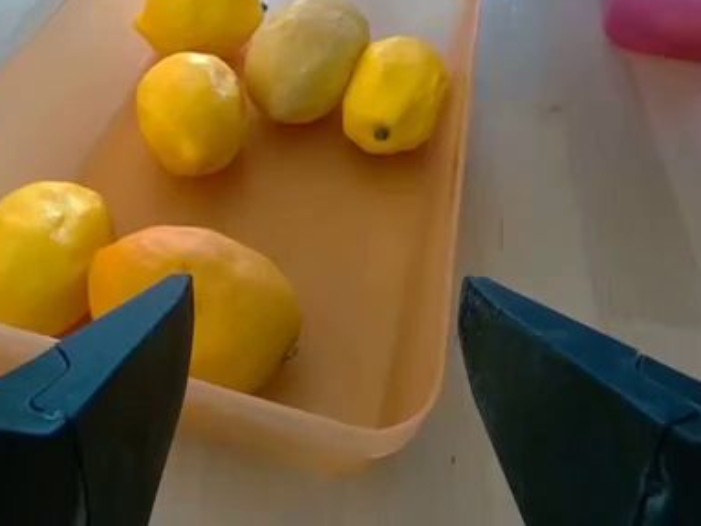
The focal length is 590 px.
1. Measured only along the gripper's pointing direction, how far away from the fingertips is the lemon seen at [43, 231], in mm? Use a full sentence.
The axial distance from the jaws to the lemon seen at [43, 231] is 91 millimetres.
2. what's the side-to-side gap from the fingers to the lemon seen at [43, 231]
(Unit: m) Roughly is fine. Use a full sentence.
With respect to the gripper tips, the lateral displacement of the lemon seen at [43, 231] is 0.09 metres to the left.
